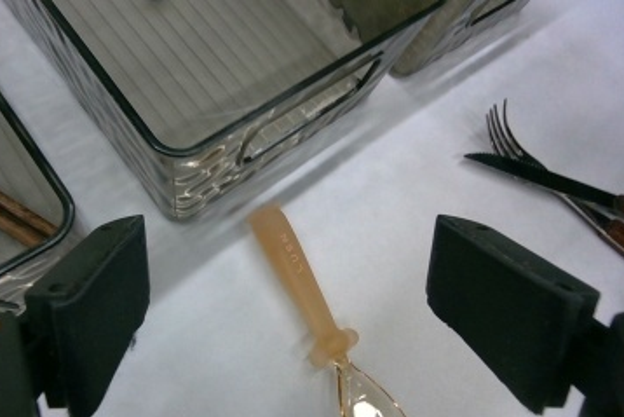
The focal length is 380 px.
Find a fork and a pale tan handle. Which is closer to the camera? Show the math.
Fork: at (612, 229), depth: about 22.8 cm
Pale tan handle: at (274, 232), depth: about 18.3 cm
Compare the depths: 18.3 < 22.8
Closer to the camera: pale tan handle
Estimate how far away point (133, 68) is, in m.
0.214
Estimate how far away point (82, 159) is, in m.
0.192
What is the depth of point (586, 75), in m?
0.283
